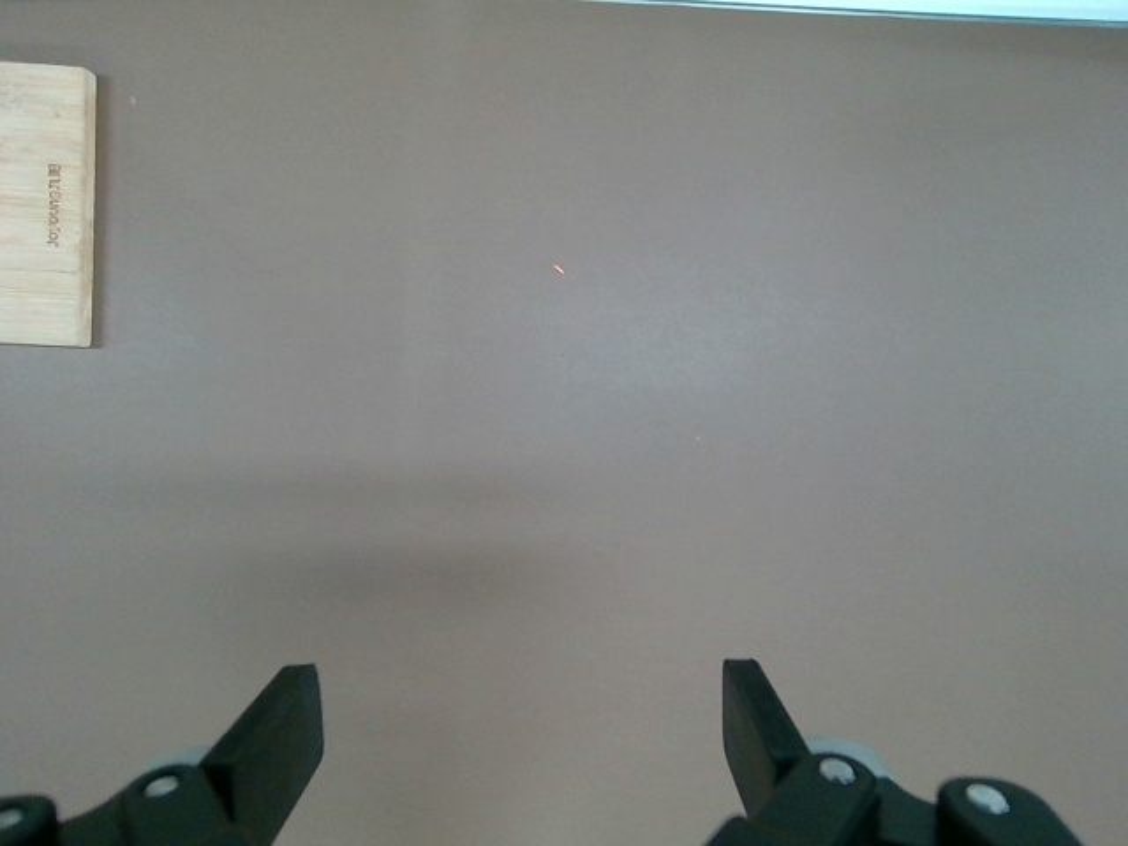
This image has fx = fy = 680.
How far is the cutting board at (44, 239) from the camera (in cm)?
57.8
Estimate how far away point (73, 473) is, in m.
0.61
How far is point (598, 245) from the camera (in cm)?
60.6
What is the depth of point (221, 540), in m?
0.61
